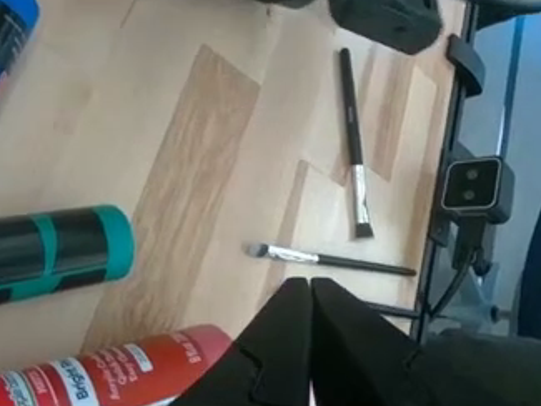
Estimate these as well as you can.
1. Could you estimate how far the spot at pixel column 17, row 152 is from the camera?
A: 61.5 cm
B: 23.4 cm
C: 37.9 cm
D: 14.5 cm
B
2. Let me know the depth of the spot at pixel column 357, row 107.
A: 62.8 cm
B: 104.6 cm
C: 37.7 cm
C
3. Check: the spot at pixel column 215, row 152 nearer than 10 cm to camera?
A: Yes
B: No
B
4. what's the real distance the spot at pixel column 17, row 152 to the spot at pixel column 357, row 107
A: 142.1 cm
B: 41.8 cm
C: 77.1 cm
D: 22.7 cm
D
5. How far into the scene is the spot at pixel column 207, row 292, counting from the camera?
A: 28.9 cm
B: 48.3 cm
A
